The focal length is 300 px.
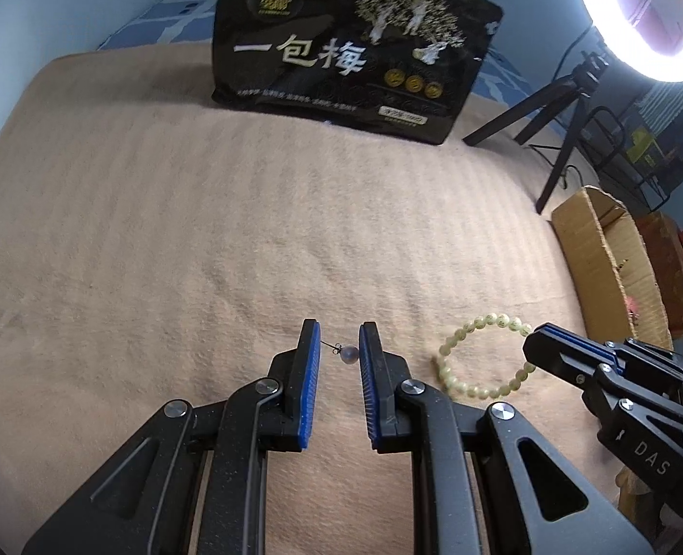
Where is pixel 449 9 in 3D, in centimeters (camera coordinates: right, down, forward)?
(9.1, -21.6, 15.6)

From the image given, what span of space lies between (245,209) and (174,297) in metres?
0.075

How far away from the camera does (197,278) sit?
0.530 ft

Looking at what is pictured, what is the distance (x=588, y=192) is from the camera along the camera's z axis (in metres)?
0.245

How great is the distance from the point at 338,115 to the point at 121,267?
217mm

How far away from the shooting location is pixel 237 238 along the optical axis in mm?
179

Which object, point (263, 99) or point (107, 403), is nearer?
point (107, 403)

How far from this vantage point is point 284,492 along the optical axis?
0.129 meters

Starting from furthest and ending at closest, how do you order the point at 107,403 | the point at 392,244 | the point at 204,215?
the point at 392,244, the point at 204,215, the point at 107,403

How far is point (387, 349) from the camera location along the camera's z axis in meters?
0.177

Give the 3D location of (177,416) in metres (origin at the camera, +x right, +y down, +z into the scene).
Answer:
(-0.044, 0.038, 0.065)

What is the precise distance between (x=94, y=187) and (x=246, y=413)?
0.210 metres

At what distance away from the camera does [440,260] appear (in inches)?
8.42

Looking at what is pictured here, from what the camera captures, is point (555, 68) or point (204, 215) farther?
point (555, 68)

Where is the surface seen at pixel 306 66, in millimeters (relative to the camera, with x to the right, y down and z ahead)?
(-29, -176, 203)

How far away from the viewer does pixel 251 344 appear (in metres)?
0.157

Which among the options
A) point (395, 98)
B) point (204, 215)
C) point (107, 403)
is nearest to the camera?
point (107, 403)

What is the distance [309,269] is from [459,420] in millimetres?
133

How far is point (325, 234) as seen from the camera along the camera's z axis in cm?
19.7

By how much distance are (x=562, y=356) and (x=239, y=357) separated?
16.7 cm

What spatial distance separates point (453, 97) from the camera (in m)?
0.227

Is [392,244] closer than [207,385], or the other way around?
[207,385]

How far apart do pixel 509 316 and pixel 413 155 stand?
0.168m
